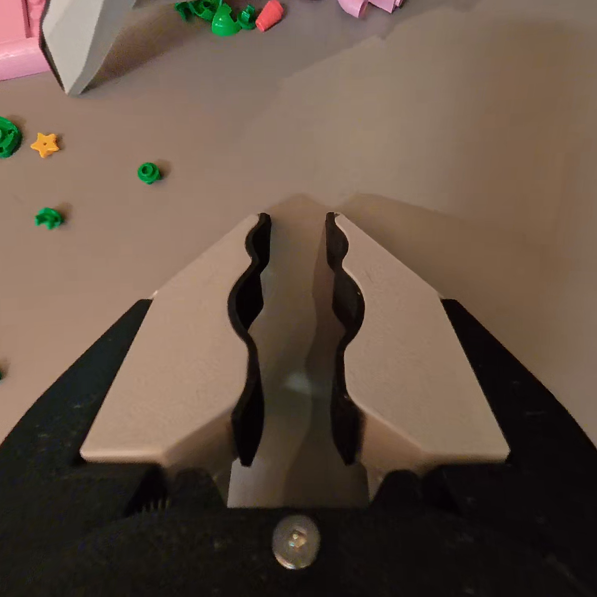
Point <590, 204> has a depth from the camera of 15.0cm.
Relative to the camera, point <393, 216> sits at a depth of 15.1cm.
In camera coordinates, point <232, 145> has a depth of 15.6cm.
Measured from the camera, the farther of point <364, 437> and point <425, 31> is point <425, 31>.
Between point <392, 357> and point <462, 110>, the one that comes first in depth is point <392, 357>.
